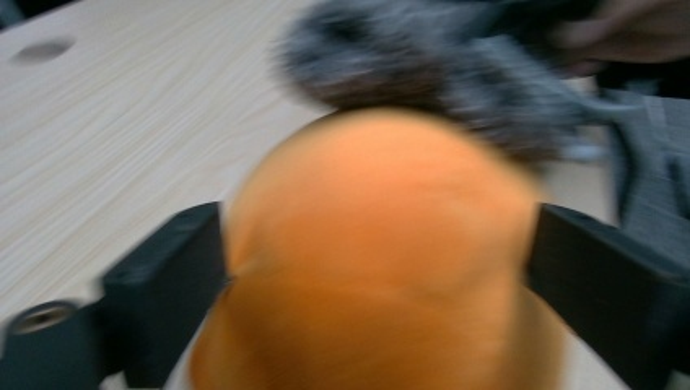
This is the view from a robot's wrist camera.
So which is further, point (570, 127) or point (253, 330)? Point (570, 127).
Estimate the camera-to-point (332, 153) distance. Roughly 111 mm.
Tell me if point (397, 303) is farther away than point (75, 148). No.
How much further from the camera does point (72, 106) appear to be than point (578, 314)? Roughly 214 mm.
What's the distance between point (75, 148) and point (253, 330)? Roughly 248 mm.
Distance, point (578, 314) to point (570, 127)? Roughly 70 mm.
